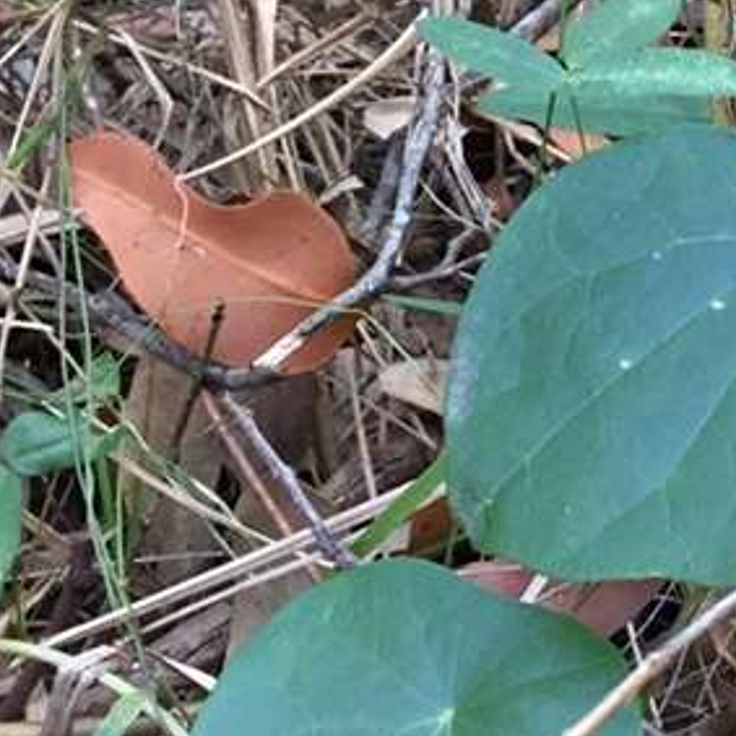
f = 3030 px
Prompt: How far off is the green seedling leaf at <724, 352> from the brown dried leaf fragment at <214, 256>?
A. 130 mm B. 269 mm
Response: A

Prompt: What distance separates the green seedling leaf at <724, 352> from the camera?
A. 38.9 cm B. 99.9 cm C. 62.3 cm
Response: A

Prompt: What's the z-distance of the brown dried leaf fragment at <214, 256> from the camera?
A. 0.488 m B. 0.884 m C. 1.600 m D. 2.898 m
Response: A

